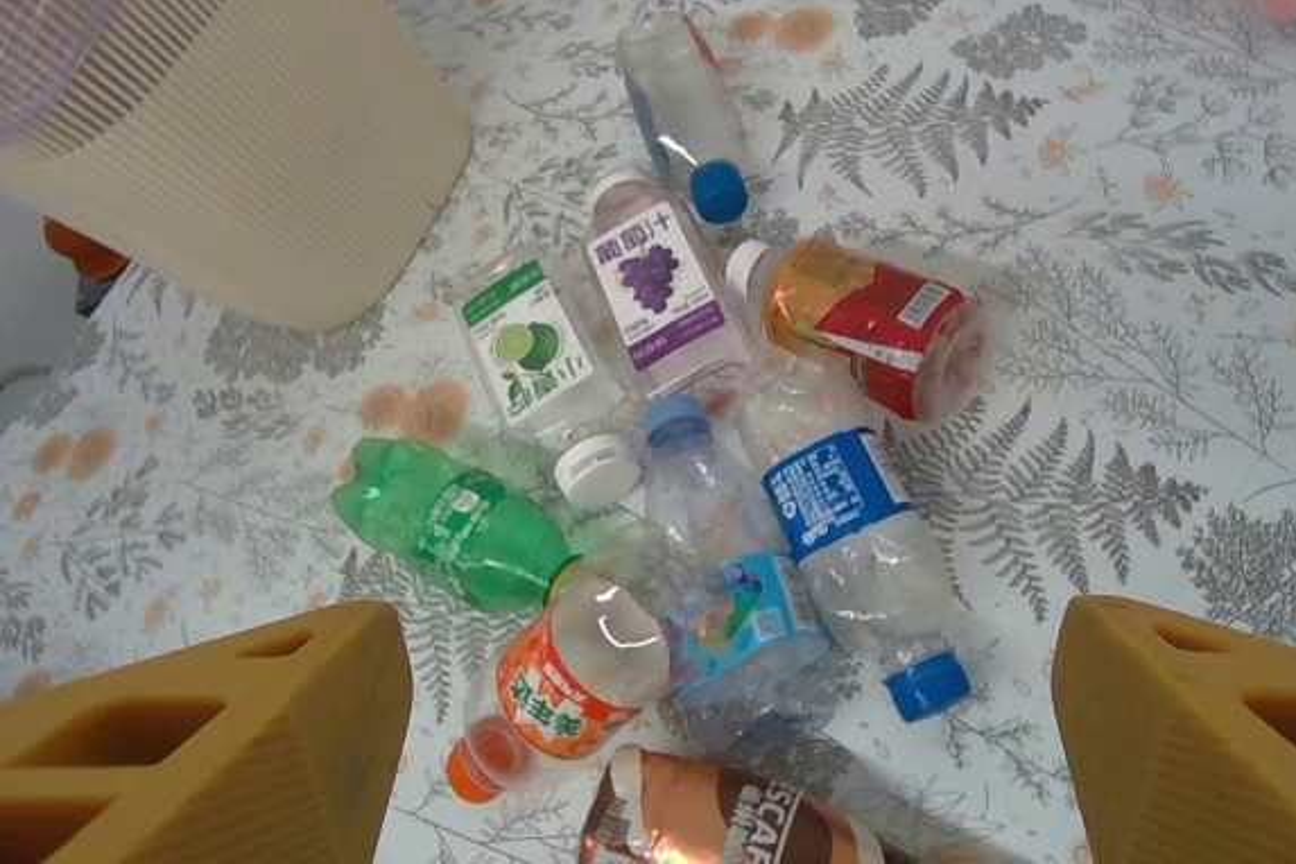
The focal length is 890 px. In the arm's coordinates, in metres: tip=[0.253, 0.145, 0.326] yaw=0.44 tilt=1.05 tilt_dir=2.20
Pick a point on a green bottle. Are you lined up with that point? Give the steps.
Green bottle: at (415, 503)
Spot straight below the gripper: (988, 810)
Offset right in the picture ≈ -0.244 m
Offset up in the picture ≈ 0.134 m
Picture right, in the arm's axes = (cos(yaw), sin(yaw)) = (cos(0.44), sin(0.44)) = (0.905, 0.426)
Picture up, in the arm's axes = (-sin(yaw), cos(yaw)) = (-0.426, 0.905)
Move = offset right × picture right + offset up × picture up = -0.244 × (0.905, 0.426) + 0.134 × (-0.426, 0.905) = (-0.278, 0.017) m
Goal = tip + move = (0.253, 0.145) + (-0.278, 0.017) = (-0.025, 0.162) m
Length of the move = √((-0.278)² + 0.017²) = 0.279 m
Lined up (within 0.02 m)? 0.279 ≥ 0.02, so no
